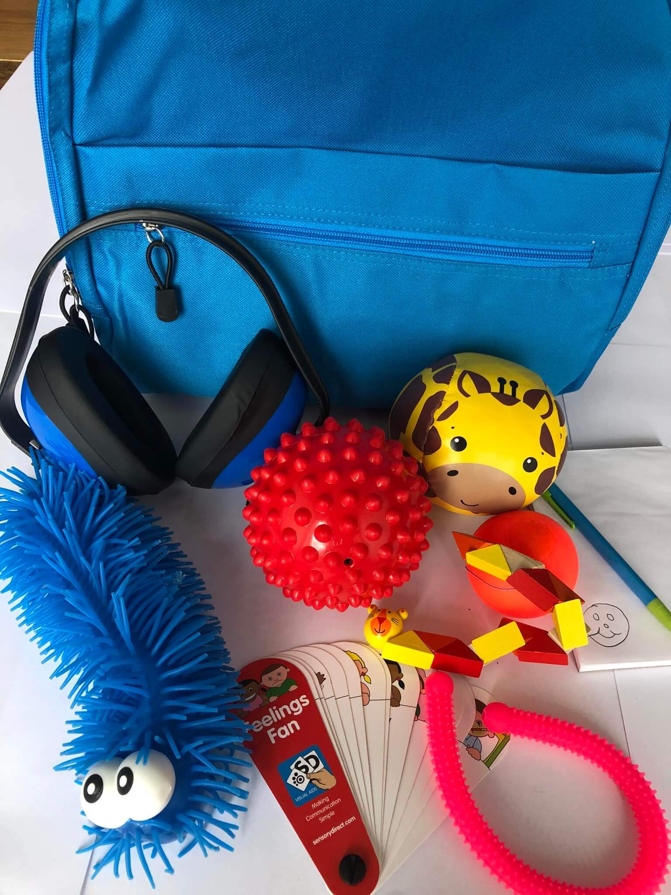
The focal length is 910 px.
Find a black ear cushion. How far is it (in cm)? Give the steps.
Pixel: (101, 412)
Edge pixels: (42, 338), (162, 489)
Size in pixels = √((162 - 42)² + (489 - 338)²) = 193 px
Physical size ≈ 11.0 cm
Depth = focal length · physical size / size in pixels = 910 · 11.0 / 193 = 51.9 cm
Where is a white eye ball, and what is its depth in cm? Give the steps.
Pixel: (145, 785)
Edge pixels: (136, 820), (154, 749)
Size in pixels = √((154 - 136)² + (820 - 749)²) = 73 px
Physical size ≈ 3.4 cm
Depth = focal length · physical size / size in pixels = 910 · 3.4 / 73 = 42.4 cm
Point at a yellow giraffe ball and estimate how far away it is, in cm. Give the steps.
Pixel: (480, 433)
Edge pixels: (405, 386), (555, 476)
Size in pixels = √((555 - 405)² + (476 - 386)²) = 175 px
Physical size ≈ 9.9 cm
Depth = focal length · physical size / size in pixels = 910 · 9.9 / 175 = 51.5 cm
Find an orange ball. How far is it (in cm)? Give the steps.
Pixel: (532, 546)
Edge pixels: (490, 606), (552, 519)
Size in pixels = √((552 - 490)² + (606 - 519)²) = 107 px
Physical size ≈ 6.1 cm
Depth = focal length · physical size / size in pixels = 910 · 6.1 / 107 = 51.9 cm
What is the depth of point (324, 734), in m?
0.497
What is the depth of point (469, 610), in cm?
54.3
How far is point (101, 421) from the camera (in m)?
0.511
